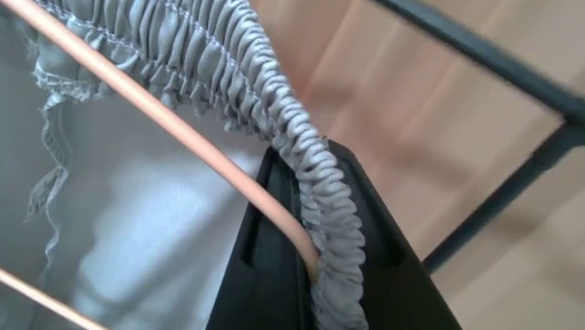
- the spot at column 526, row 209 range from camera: 57.3 cm
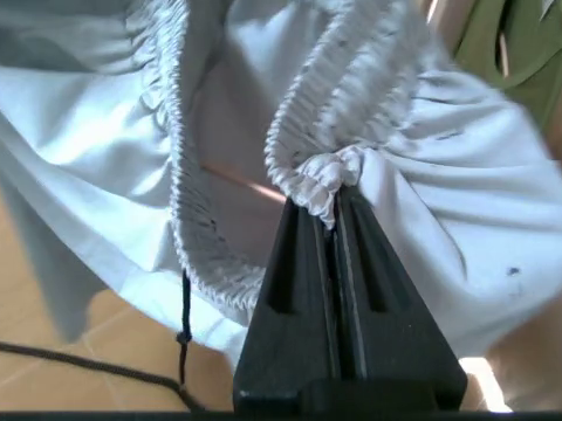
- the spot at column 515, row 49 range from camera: 50.8 cm
